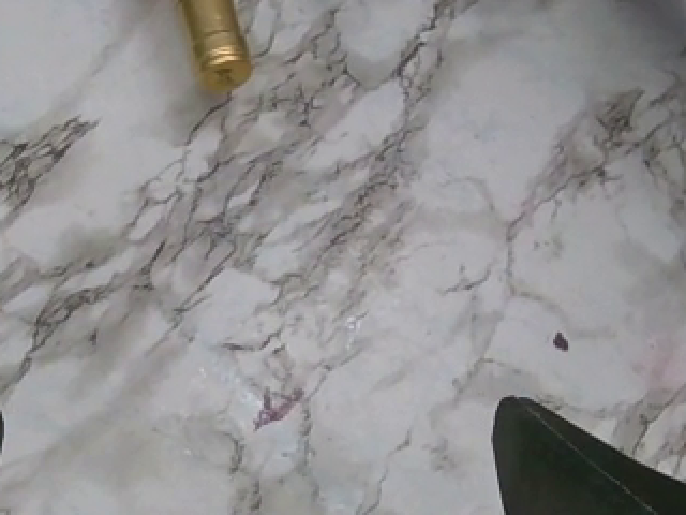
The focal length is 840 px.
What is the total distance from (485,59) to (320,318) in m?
0.188

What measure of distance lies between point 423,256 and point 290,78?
12.0 cm

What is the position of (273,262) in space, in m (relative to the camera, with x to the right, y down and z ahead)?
(-0.034, 0.003, 0.409)

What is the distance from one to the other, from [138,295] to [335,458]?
0.118 m

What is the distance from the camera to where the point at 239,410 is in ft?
1.232

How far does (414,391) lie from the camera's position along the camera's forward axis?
397mm

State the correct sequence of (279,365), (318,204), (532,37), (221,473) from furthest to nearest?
(532,37), (318,204), (279,365), (221,473)

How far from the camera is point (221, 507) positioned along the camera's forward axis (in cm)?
35.6

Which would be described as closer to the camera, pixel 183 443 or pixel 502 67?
pixel 183 443

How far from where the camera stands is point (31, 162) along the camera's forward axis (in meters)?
0.404

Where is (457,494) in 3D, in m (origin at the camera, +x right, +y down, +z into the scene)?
(0.052, 0.108, 0.381)

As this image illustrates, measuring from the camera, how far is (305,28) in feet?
1.543

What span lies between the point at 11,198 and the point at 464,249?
225 mm

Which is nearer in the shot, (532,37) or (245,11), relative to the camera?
(245,11)

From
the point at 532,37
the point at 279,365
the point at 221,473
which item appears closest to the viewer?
the point at 221,473

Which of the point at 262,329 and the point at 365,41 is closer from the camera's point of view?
the point at 262,329

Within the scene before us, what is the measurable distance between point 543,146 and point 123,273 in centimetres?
23.7

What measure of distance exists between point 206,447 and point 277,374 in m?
0.047

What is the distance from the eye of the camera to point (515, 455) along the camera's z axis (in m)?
0.141

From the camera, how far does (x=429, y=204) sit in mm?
441

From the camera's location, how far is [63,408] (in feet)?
1.177

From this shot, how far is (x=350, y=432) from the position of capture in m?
0.382

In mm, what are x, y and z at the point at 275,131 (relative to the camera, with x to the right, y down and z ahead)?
(-36, -64, 440)
